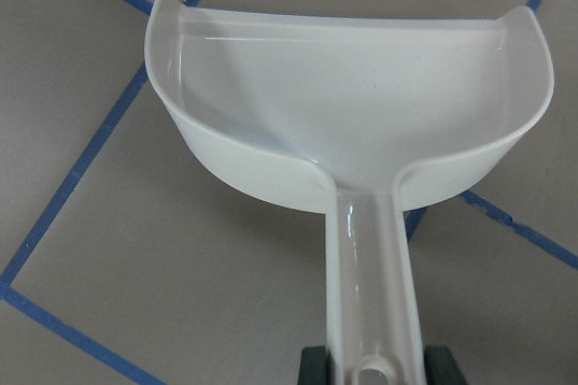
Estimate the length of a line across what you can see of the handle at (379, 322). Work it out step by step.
Real size: about 2.9 cm
Edge pixels: (327, 325), (418, 321)
Size in pixels = sqrt((418 - 327)^2 + (325 - 321)^2) = 91 px
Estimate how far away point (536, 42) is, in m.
0.298
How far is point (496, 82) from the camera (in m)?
0.300
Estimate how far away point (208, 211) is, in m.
0.382
